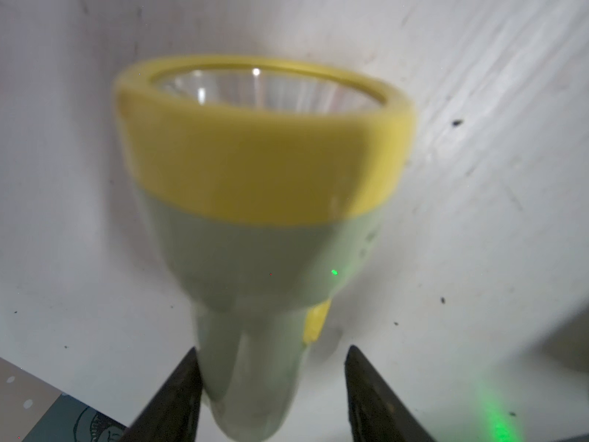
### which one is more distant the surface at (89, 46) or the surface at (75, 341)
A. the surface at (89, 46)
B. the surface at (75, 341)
B

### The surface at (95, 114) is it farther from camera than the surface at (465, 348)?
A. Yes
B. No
B

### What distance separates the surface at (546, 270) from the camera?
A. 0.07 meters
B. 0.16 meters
A

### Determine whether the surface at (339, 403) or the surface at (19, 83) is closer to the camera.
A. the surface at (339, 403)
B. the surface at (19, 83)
B

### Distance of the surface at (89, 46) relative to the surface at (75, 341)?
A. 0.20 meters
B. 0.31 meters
A

